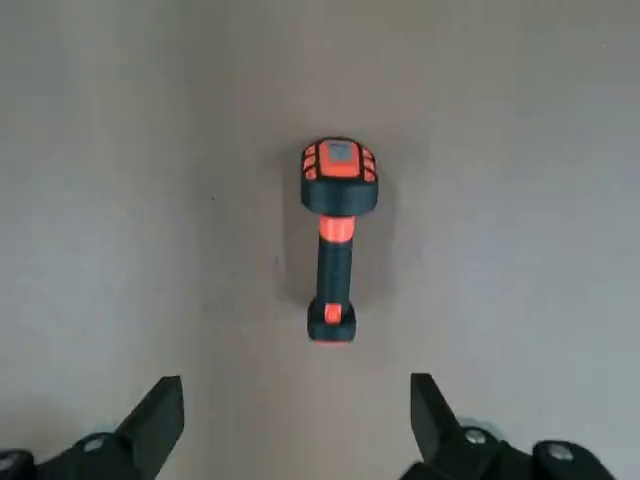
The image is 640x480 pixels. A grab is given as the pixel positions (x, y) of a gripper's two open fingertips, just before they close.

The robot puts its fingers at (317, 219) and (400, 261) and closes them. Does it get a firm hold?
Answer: No

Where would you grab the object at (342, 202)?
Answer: [[308, 240], [361, 240]]

